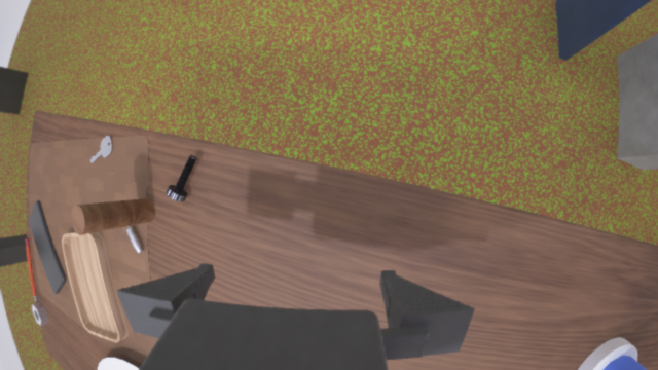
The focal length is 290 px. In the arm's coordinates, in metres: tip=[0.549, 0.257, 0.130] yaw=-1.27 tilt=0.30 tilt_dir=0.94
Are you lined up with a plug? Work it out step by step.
Plug: at (135, 239)
Where the gripper would land: (317, 252)
Error right in the image ≈ -0.190 m
Error up in the image ≈ -0.008 m (as if seen from straight overhead; perspective puts the point's pixel above the landing spot)
Image right, in the arm's axes = (cos(yaw), sin(yaw)) = (cos(-1.27), sin(-1.27)) = (0.296, -0.955)
Image up, in the arm's axes = (-sin(yaw), cos(yaw)) = (0.955, 0.296)
Move = error right × image right + error up × image up = -0.190 × (0.296, -0.955) + (-0.008) × (0.955, 0.296) = (-0.064, 0.179) m
New position = tip + move = (0.549, 0.257) + (-0.064, 0.179) = (0.485, 0.436) m
Distance to move = √((-0.064)² + 0.179²) = 0.190 m
Lined up (within 0.02 m)? 0.190 ≥ 0.02, so no
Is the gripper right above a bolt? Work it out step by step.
Bolt: at (179, 189)
Where the gripper would land: (317, 252)
Error right in the image ≈ -0.122 m
Error up in the image ≈ 0.045 m
Image right, in the arm's axes = (cos(yaw), sin(yaw)) = (cos(-1.27), sin(-1.27)) = (0.296, -0.955)
Image up, in the arm's axes = (-sin(yaw), cos(yaw)) = (0.955, 0.296)
Move = error right × image right + error up × image up = -0.122 × (0.296, -0.955) + 0.045 × (0.955, 0.296) = (0.007, 0.130) m
New position = tip + move = (0.549, 0.257) + (0.007, 0.130) = (0.556, 0.387) m
Distance to move = √(0.007² + 0.130²) = 0.130 m
Lined up (within 0.02 m)? 0.130 ≥ 0.02, so no
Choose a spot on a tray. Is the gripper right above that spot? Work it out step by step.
Tray: at (93, 287)
Where the gripper would land: (317, 252)
Error right in the image ≈ -0.306 m
Error up in the image ≈ -0.089 m
Image right, in the arm's axes = (cos(yaw), sin(yaw)) = (cos(-1.27), sin(-1.27)) = (0.296, -0.955)
Image up, in the arm's axes = (-sin(yaw), cos(yaw)) = (0.955, 0.296)
Move = error right × image right + error up × image up = -0.306 × (0.296, -0.955) + (-0.089) × (0.955, 0.296) = (-0.176, 0.266) m
New position = tip + move = (0.549, 0.257) + (-0.176, 0.266) = (0.373, 0.523) m
Distance to move = √((-0.176)² + 0.266²) = 0.319 m
Lined up (within 0.02 m)? 0.319 ≥ 0.02, so no
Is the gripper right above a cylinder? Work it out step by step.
Cylinder: at (111, 215)
Where the gripper would land: (317, 252)
Error right in the image ≈ -0.165 m
Error up in the image ≈ 0.024 m
Image right, in the arm's axes = (cos(yaw), sin(yaw)) = (cos(-1.27), sin(-1.27)) = (0.296, -0.955)
Image up, in the arm's axes = (-sin(yaw), cos(yaw)) = (0.955, 0.296)
Move = error right × image right + error up × image up = -0.165 × (0.296, -0.955) + 0.024 × (0.955, 0.296) = (-0.026, 0.165) m
New position = tip + move = (0.549, 0.257) + (-0.026, 0.165) = (0.523, 0.422) m
Distance to move = √((-0.026)² + 0.165²) = 0.167 m
Lined up (within 0.02 m)? 0.167 ≥ 0.02, so no
